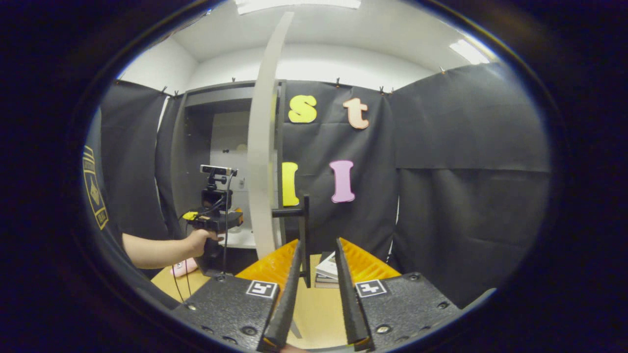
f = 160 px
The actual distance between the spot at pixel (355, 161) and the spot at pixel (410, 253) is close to 92.0 cm.
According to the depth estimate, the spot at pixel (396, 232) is 109.2 cm from the camera.
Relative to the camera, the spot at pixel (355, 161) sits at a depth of 110.1 cm.
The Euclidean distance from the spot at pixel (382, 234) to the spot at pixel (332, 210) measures 48.9 cm.
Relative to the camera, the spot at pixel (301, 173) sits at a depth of 104.4 cm.
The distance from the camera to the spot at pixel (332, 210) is 100.4 cm.
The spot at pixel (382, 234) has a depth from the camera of 107.8 cm.
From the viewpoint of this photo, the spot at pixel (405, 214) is 104.4 cm away.
